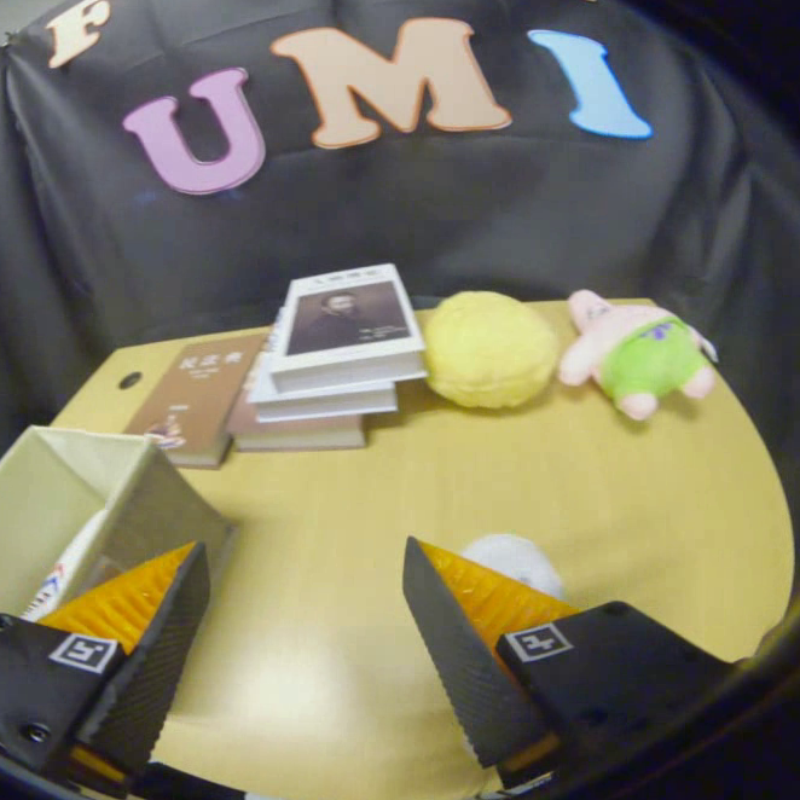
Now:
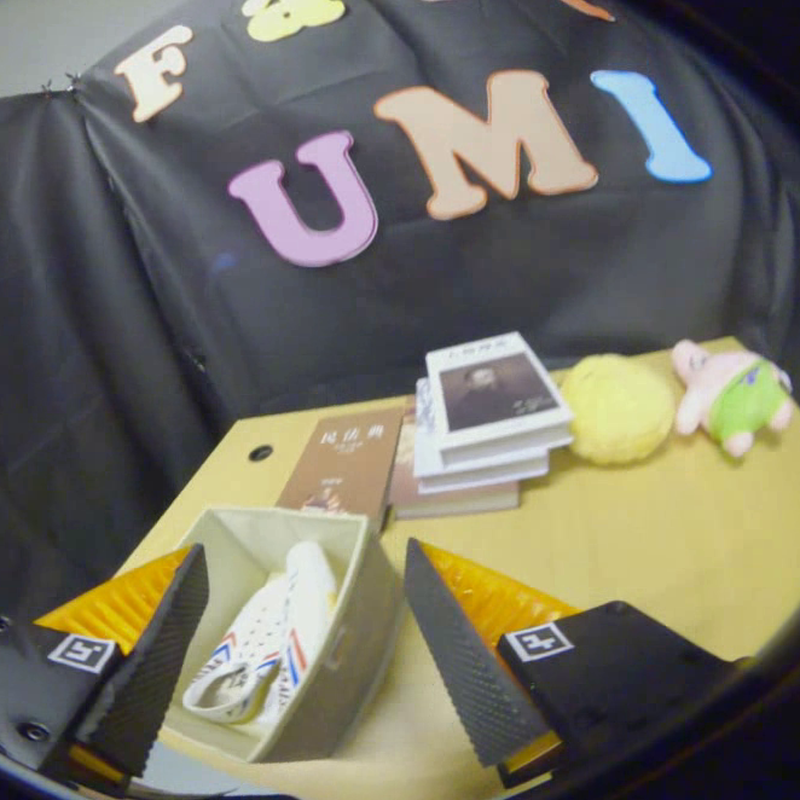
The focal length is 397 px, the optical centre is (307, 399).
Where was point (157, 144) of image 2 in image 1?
[66, 87]
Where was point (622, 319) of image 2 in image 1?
[522, 265]
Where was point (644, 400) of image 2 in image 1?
[518, 339]
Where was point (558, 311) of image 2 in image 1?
[450, 250]
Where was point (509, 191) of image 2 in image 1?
[405, 126]
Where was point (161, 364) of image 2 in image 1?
[43, 297]
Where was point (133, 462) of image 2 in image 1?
[15, 393]
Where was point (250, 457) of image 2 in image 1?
[120, 385]
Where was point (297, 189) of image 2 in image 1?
[188, 122]
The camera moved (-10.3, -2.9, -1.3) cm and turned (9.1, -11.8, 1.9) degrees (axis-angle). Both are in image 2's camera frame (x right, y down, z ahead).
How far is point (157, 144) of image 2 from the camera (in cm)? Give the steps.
Same point in image 1: (66, 87)
Lens distortion: too large to triangulate
Depth by eye ≈ 73.5 cm
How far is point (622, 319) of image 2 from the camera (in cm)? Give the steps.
Same point in image 1: (522, 265)
Lens distortion: too large to triangulate
Depth by eye ≈ 60.1 cm
